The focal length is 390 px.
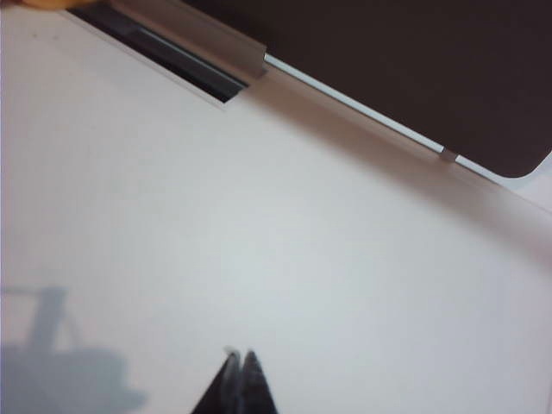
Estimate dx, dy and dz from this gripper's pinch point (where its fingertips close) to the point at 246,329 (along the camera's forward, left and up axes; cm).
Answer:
(28.6, 2.5, -8.3)

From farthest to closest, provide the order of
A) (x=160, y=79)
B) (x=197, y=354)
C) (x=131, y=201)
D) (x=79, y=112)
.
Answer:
1. (x=160, y=79)
2. (x=79, y=112)
3. (x=131, y=201)
4. (x=197, y=354)

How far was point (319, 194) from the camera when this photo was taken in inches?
20.09

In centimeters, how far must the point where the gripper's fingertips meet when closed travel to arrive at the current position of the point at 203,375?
28.4

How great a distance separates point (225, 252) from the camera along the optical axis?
1.417ft

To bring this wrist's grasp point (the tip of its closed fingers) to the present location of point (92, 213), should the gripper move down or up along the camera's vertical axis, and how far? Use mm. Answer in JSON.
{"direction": "up", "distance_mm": 29}

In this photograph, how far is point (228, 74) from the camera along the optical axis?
64.2 cm

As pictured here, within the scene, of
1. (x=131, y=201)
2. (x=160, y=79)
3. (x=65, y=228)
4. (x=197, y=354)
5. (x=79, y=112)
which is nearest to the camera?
(x=197, y=354)

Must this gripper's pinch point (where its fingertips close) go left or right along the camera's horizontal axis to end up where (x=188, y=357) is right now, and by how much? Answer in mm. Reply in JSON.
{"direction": "left", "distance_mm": 75}

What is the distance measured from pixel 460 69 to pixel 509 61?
0.055m

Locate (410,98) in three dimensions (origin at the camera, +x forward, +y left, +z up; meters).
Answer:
(0.562, -0.185, 0.153)

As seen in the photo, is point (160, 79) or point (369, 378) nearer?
point (369, 378)

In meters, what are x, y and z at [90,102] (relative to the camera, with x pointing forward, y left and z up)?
(0.546, 0.263, 0.143)

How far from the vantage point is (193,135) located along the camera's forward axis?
0.538m

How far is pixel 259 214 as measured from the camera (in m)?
0.473

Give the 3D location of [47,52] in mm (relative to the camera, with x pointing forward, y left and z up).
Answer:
(599, 356, 234)

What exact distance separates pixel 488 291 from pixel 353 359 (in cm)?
19.4

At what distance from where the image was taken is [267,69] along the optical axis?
26.39 inches

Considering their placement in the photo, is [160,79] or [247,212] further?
[160,79]

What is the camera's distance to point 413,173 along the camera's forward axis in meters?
0.566

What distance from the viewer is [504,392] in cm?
38.6

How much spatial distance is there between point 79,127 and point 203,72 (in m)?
0.217

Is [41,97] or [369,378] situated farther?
[41,97]

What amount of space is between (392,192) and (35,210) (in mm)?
430

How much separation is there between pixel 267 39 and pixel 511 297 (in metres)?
0.505

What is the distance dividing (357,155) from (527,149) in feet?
0.715

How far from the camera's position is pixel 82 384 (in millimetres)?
329
